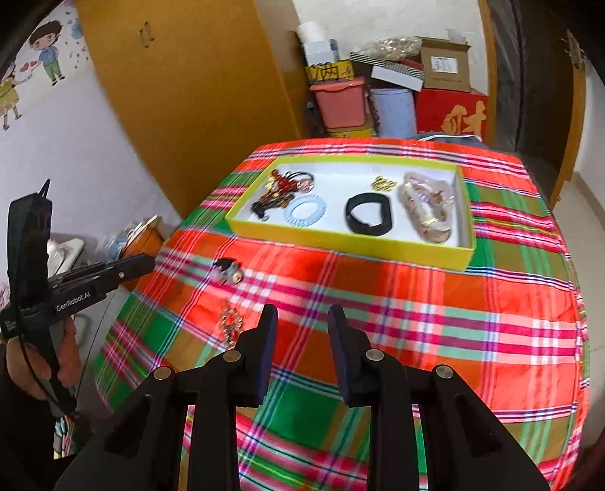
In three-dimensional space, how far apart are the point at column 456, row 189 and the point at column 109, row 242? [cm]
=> Roughly 107.5cm.
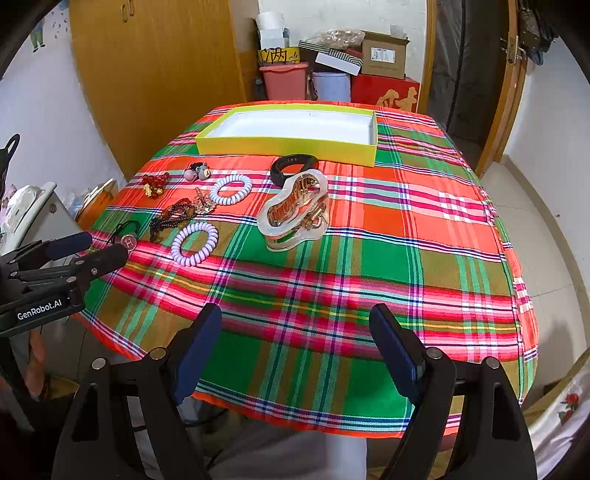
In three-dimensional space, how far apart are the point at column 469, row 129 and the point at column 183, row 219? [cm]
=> Roughly 218.4cm.
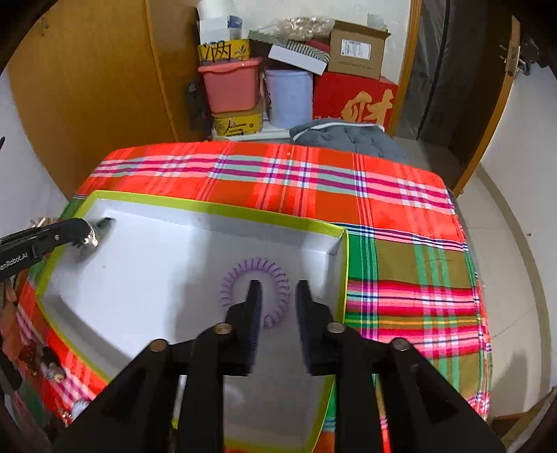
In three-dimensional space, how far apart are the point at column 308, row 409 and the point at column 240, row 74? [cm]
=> Roughly 84.3cm.
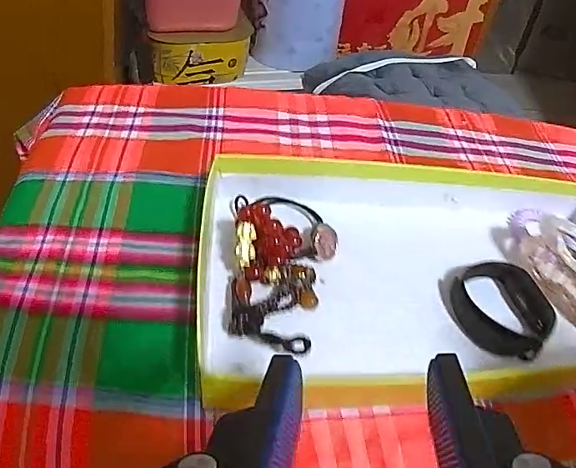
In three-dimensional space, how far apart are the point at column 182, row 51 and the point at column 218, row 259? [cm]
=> Roughly 70.6cm.
